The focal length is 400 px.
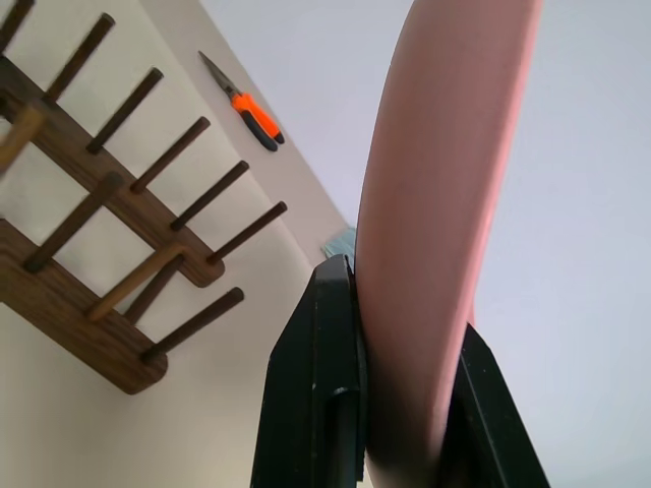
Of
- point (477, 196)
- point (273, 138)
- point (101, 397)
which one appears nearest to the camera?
point (477, 196)

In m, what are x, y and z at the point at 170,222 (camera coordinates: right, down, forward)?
(-0.107, -0.015, 0.286)

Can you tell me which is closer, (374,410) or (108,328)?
(374,410)

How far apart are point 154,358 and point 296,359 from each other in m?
0.176

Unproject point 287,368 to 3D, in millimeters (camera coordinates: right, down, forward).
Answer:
(-5, 19, 61)

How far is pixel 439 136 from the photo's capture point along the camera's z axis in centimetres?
5.7

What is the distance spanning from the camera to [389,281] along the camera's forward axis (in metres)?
0.060

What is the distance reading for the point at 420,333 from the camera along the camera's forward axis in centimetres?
5.7

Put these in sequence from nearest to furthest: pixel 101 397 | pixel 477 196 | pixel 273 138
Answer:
pixel 477 196, pixel 101 397, pixel 273 138

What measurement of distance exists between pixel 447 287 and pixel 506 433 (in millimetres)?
22

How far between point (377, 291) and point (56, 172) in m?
0.254

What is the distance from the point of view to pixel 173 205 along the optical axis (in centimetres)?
31.7

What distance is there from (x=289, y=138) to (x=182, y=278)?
36.2cm

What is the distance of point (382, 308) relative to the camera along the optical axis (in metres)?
0.061

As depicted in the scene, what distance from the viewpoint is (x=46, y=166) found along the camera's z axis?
24.0 cm

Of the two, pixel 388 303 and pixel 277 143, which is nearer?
pixel 388 303

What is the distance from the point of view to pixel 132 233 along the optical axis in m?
0.269

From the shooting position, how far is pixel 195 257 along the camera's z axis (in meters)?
0.286

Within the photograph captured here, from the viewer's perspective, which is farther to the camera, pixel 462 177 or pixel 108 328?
pixel 108 328

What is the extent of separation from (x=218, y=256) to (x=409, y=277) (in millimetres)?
255

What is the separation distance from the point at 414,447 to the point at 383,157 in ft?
0.149

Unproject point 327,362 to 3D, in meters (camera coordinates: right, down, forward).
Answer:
(0.001, 0.018, 0.059)

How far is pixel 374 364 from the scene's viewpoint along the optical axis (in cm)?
6.4
